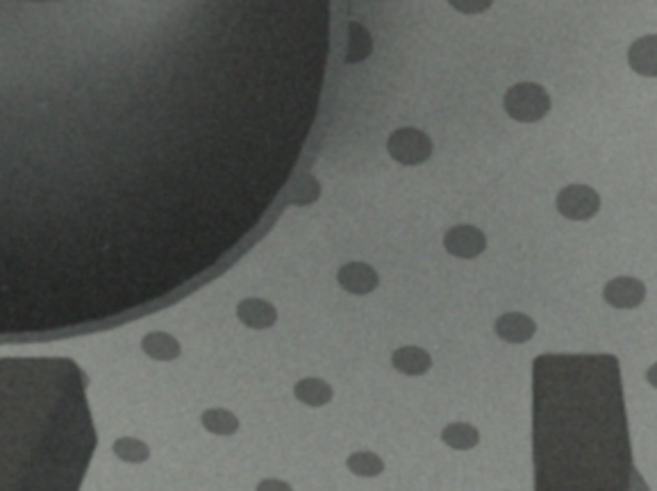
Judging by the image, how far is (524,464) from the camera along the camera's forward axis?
33.6 cm

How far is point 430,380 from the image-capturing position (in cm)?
32.2

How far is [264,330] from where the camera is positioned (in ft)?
1.050

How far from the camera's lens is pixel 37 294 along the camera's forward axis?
25.0cm

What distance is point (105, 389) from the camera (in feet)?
1.127

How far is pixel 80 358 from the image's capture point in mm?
337

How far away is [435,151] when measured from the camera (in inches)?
10.82
